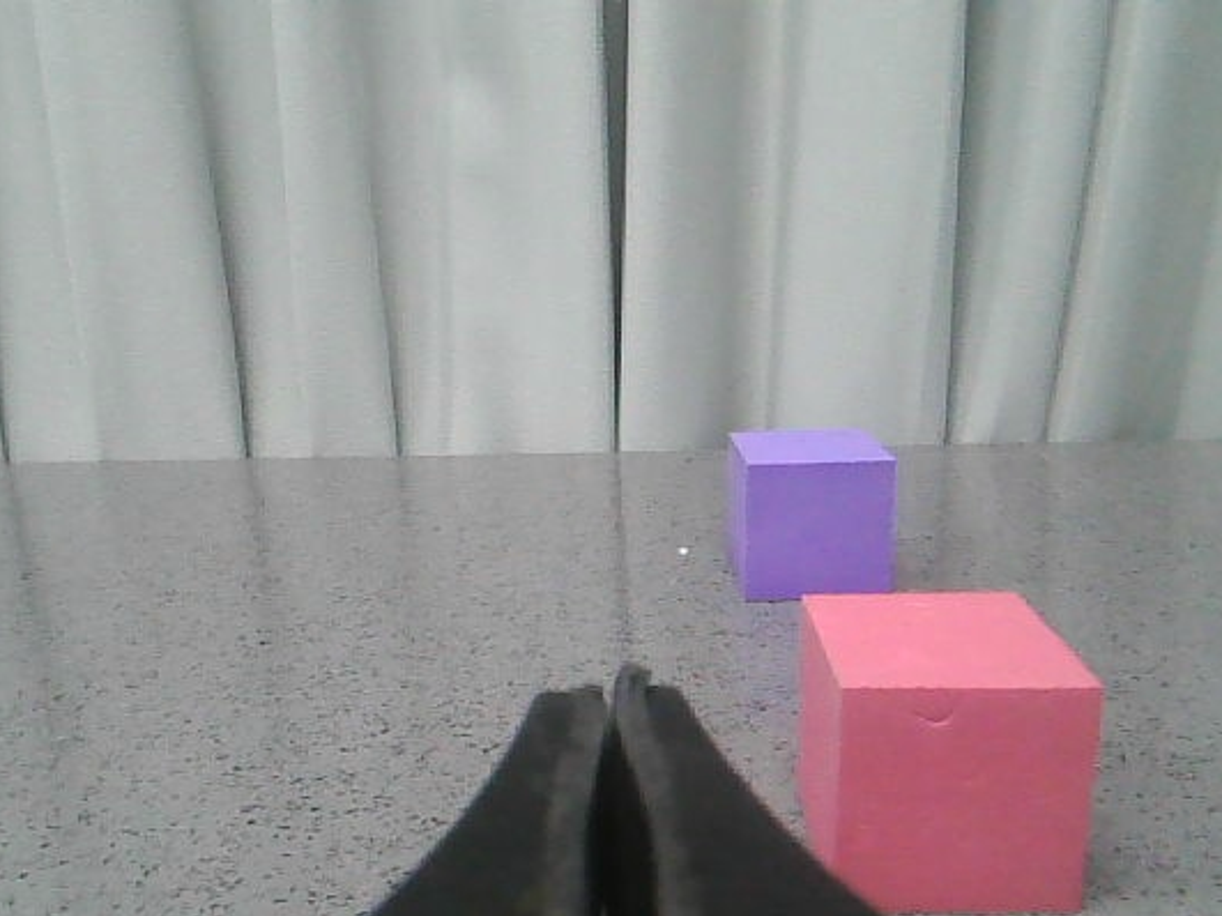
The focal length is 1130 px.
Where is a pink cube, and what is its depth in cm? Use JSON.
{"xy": [949, 758], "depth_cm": 26.5}
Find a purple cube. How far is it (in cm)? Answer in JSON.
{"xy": [811, 489], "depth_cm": 46.1}
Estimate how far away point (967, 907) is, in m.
0.275
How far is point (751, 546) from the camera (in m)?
0.469
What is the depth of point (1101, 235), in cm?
68.7
